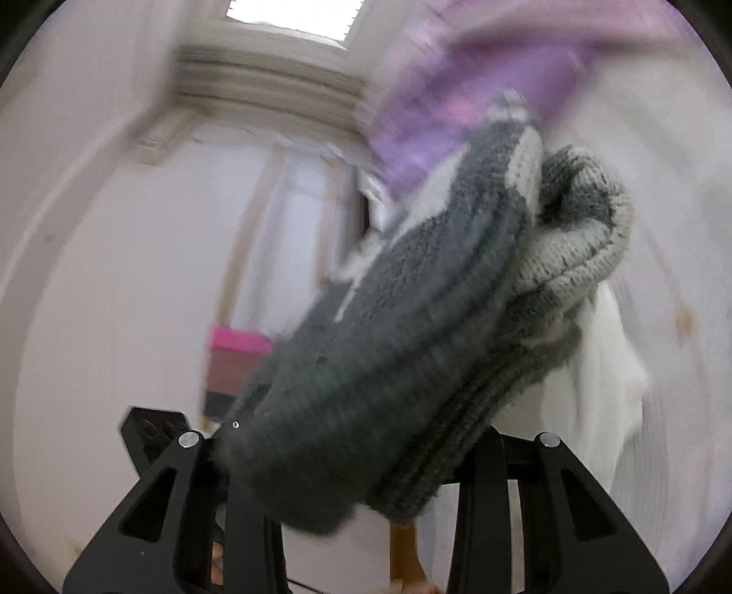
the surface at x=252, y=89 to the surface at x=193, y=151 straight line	92 centimetres
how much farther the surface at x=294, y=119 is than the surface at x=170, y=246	100 centimetres
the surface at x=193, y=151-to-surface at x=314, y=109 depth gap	46 centimetres
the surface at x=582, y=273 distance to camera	7 centimetres
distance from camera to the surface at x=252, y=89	216 centimetres
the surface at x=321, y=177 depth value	253 centimetres
